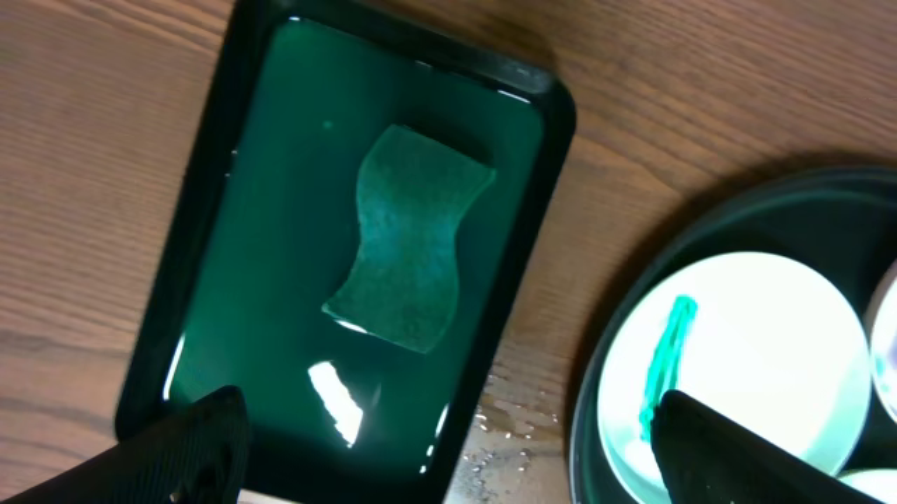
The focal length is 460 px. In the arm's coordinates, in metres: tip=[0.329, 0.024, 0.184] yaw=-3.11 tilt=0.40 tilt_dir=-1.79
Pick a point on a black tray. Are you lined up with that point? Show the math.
Black tray: at (817, 217)
Going straight down, the gripper lands at: (419, 290)
Offset right in the picture ~ 0.268 m
Offset up in the picture ~ 0.044 m
Picture right, in the arm's axes = (cos(yaw), sin(yaw)) = (cos(-3.11), sin(-3.11)) = (-1.000, -0.032)
Picture up, in the arm's axes = (-sin(yaw), cos(yaw)) = (0.032, -1.000)
Move = offset right * picture right + offset up * picture up = 0.268 * (-1.000, -0.032) + 0.044 * (0.032, -1.000) = (-0.267, -0.053) m
Goal = tip + move = (0.329, 0.024) + (-0.267, -0.053) = (0.062, -0.029) m
Distance to move = sqrt((-0.267)**2 + (-0.053)**2) = 0.272 m
Lined up (within 0.02 m)? 0.272 >= 0.02, so no
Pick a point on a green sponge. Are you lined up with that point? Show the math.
Green sponge: at (422, 181)
Going straight down, the gripper lands at: (419, 290)
Offset right in the picture ~ 0.001 m
Offset up in the picture ~ 0.061 m
Picture right, in the arm's axes = (cos(yaw), sin(yaw)) = (cos(-3.11), sin(-3.11)) = (-1.000, -0.032)
Picture up, in the arm's axes = (-sin(yaw), cos(yaw)) = (0.032, -1.000)
Move = offset right * picture right + offset up * picture up = 0.001 * (-1.000, -0.032) + 0.061 * (0.032, -1.000) = (0.001, -0.061) m
Goal = tip + move = (0.329, 0.024) + (0.001, -0.061) = (0.330, -0.037) m
Distance to move = sqrt(0.001**2 + (-0.061)**2) = 0.061 m
Lined up (within 0.02 m)? 0.061 >= 0.02, so no
